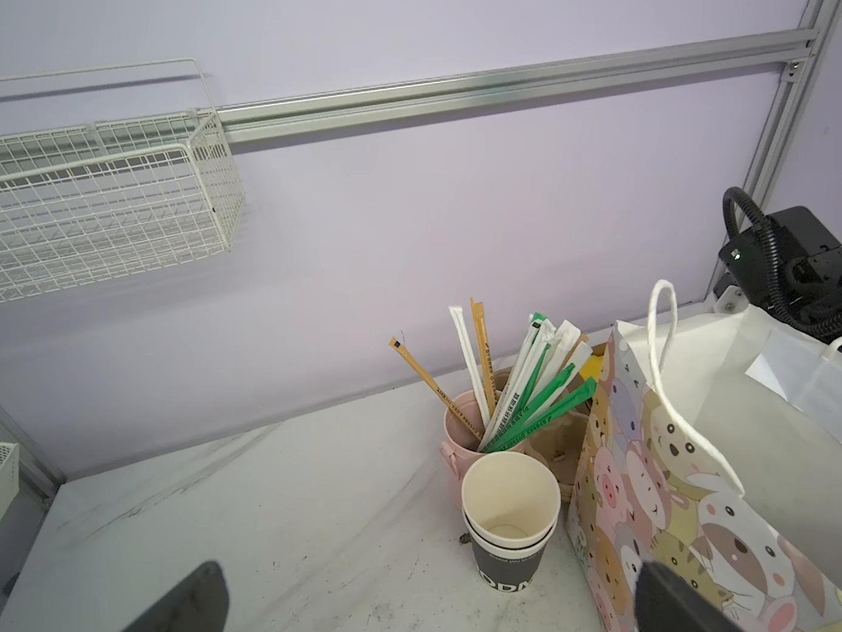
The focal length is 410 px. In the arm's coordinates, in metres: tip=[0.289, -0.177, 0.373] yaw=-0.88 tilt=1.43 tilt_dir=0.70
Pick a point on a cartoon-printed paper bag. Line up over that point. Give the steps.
Cartoon-printed paper bag: at (718, 485)
Going straight down, the gripper lands: below the picture
Error right in the picture ≈ 0.141 m
Error up in the picture ≈ 0.086 m
Picture right, in the arm's axes = (cos(yaw), sin(yaw)) = (cos(-0.88), sin(-0.88)) = (0.637, -0.771)
Picture up, in the arm's axes = (-sin(yaw), cos(yaw)) = (0.771, 0.637)
Move = error right × picture right + error up × picture up = 0.141 × (0.637, -0.771) + 0.086 × (0.771, 0.637) = (0.156, -0.054) m
New position = tip + move = (0.289, -0.177) + (0.156, -0.054) = (0.445, -0.231) m
Distance to move = √(0.156² + (-0.054)²) = 0.165 m
Lined up to begin with (within 0.02 m)? 0.165 ≥ 0.02, so no
